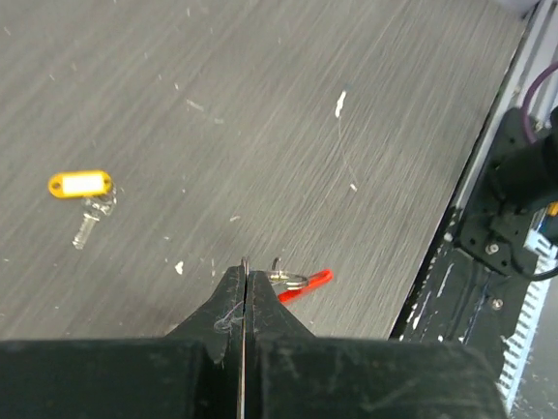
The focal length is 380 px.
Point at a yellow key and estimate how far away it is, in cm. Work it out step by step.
Pixel: (75, 184)
Endpoints: (48, 186), (111, 182)
Apparent size = √((111 − 48)² + (186 − 182)²) = 63 px
Real size ≈ 4.9 cm
Depth = focal length × real size / apparent size = 380 × 4.9 / 63 = 29.6 cm
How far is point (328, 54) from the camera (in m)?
0.402
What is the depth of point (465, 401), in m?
0.032
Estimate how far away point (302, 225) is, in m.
0.347
